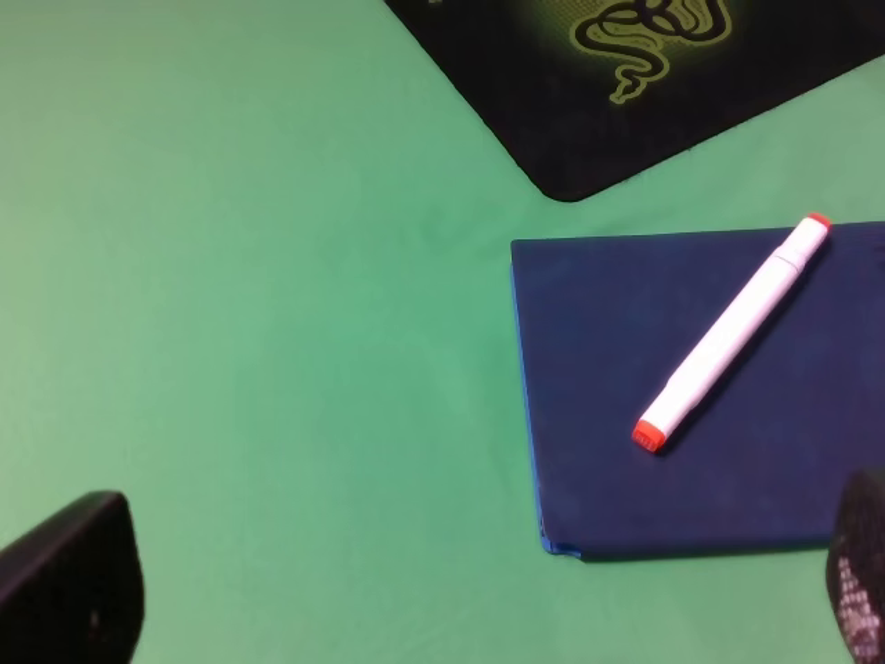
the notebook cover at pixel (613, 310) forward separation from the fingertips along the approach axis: 27.5 centimeters
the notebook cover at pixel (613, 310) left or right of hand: right
